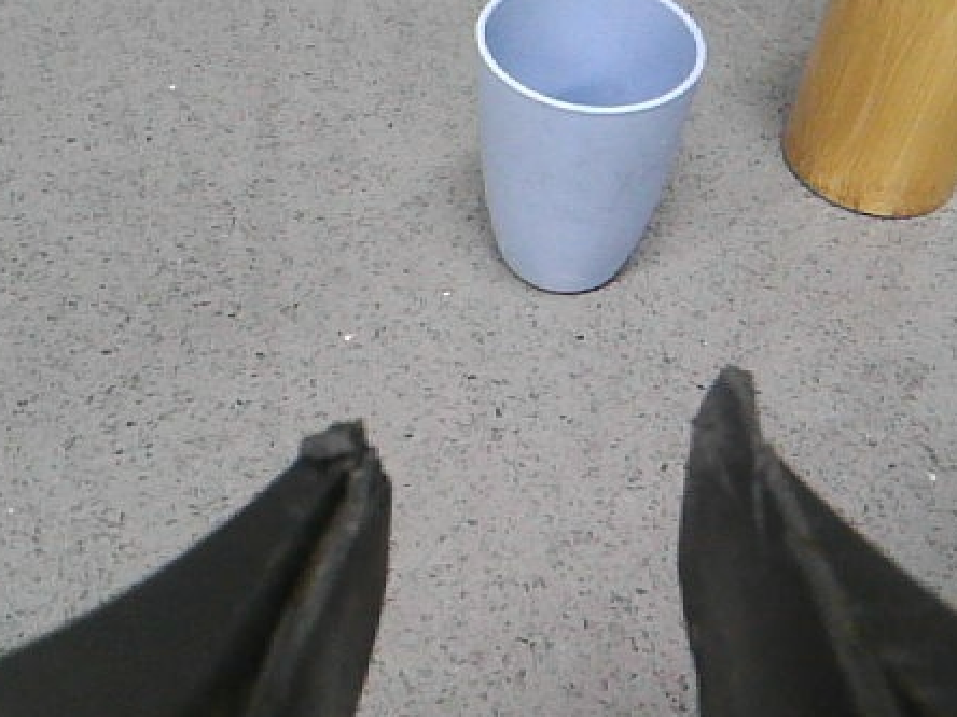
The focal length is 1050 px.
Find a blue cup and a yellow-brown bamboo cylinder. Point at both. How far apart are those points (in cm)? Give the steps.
Blue cup: pixel (591, 61), depth ≈ 40.7 cm
Yellow-brown bamboo cylinder: pixel (936, 13), depth ≈ 39.4 cm
Difference in the image plane ≈ 12.8 cm
Depth difference = 40.7 − 39.4 = 1.3 cm
Distance = √(difference in the image plane² + depth difference²) = √(12.8² + 1.3²) = 12.9 cm
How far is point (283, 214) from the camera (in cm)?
43.9
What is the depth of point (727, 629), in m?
0.105
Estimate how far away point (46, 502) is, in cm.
34.4
